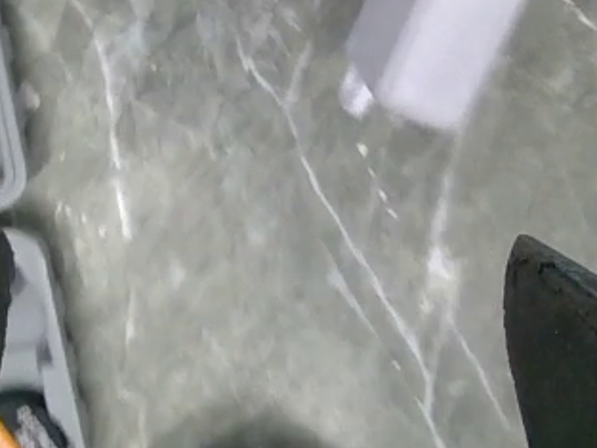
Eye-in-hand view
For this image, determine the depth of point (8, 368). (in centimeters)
The depth is 34.2cm.
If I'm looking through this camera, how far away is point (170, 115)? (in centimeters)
It's about 32.8cm away.
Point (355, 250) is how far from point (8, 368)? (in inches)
They're about 5.9in apart.
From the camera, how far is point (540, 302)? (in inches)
About 5.0in from the camera.
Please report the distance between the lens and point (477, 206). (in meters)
0.346m or so.
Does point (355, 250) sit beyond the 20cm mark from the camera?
Yes
